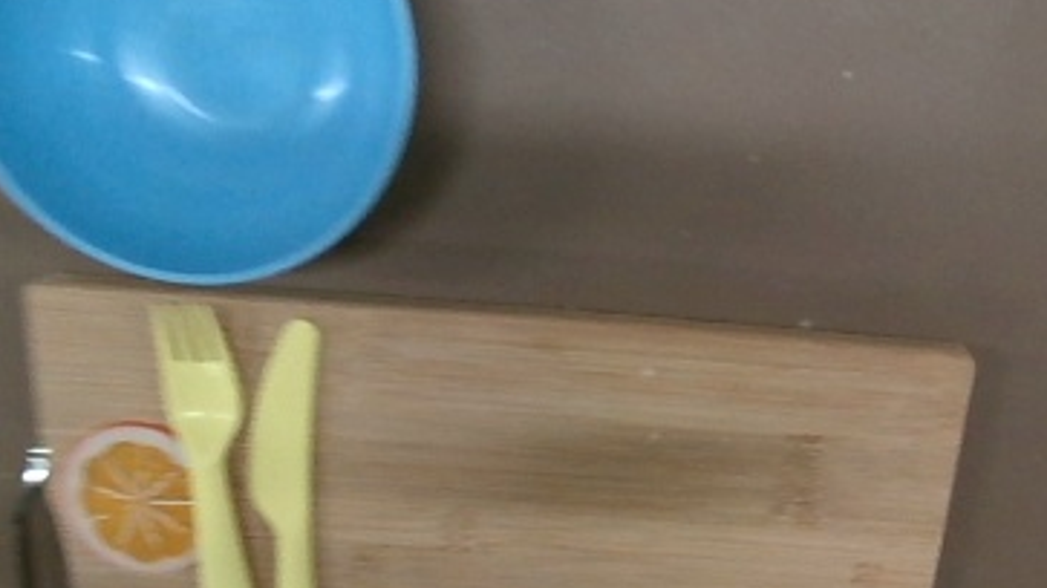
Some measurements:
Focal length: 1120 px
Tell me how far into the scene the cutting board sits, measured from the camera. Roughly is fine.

416 mm

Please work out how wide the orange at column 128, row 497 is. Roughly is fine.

47 mm

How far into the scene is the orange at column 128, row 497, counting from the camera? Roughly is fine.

402 mm

